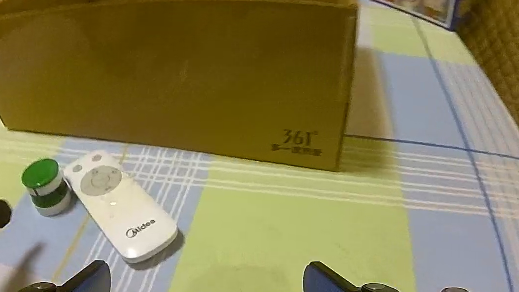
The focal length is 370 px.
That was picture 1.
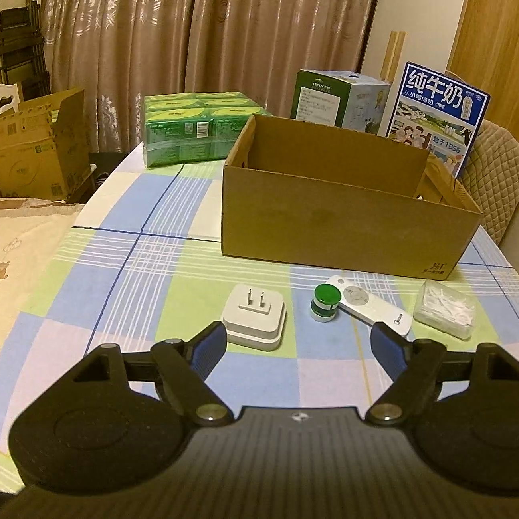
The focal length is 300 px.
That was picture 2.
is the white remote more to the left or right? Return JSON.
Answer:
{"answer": "right"}
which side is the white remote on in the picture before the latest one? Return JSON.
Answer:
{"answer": "left"}
